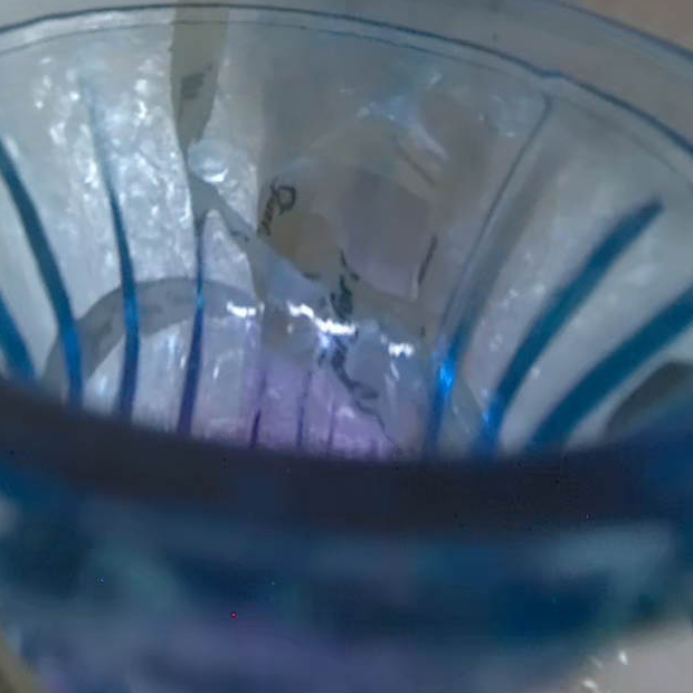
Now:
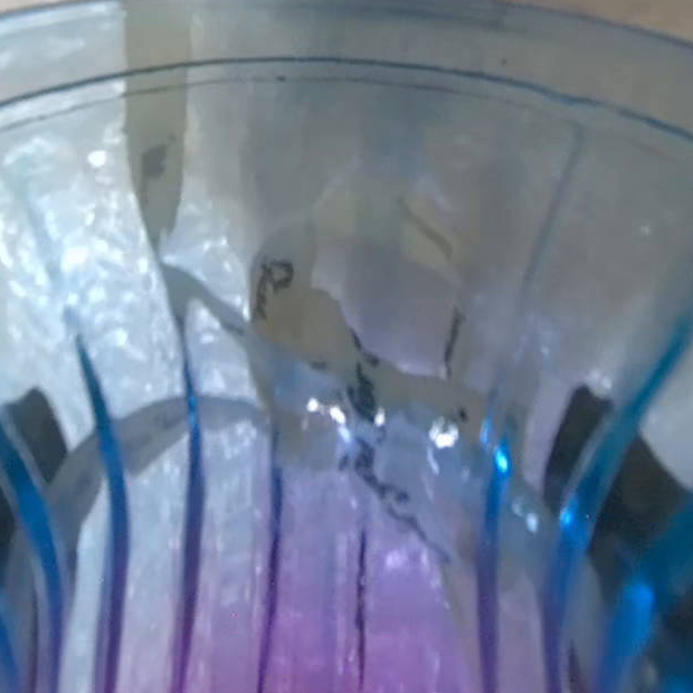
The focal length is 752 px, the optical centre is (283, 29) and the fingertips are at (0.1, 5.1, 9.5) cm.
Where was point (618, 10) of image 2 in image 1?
[595, 1]
